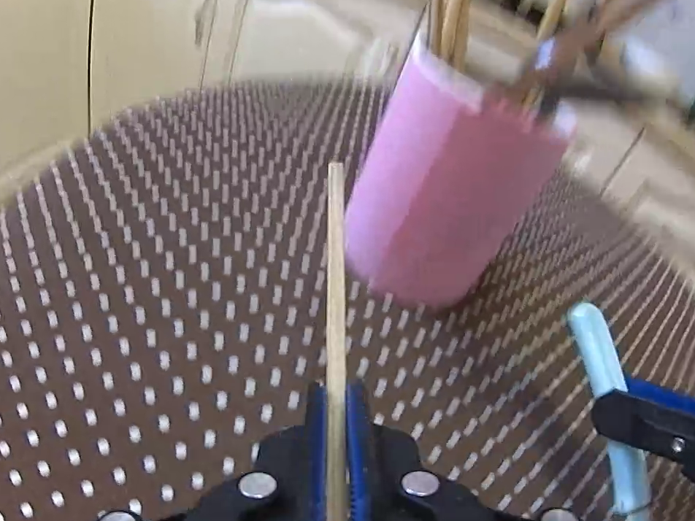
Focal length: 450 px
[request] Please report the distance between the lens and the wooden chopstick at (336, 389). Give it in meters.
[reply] 0.121 meters
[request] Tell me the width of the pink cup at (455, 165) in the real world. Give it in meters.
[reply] 0.070 meters
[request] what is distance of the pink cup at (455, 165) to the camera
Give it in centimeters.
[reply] 15.4 centimeters
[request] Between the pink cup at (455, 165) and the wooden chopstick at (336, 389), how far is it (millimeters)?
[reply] 90 millimeters
